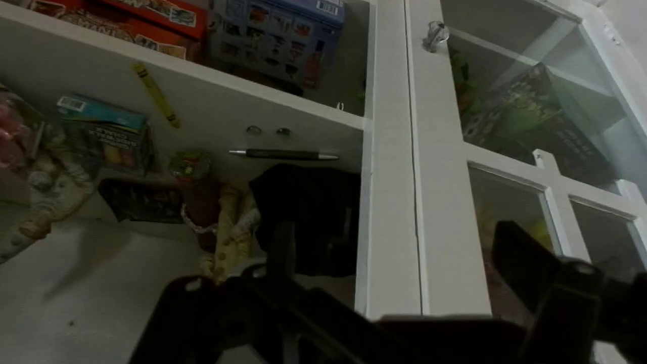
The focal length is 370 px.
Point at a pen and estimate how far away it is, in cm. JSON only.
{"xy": [283, 155], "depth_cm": 45.0}
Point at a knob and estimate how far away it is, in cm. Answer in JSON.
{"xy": [436, 36], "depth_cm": 46.1}
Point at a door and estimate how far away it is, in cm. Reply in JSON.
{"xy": [447, 177], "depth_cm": 35.6}
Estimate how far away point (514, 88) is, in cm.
64.4
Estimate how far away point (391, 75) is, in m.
0.44
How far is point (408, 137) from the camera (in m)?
0.38
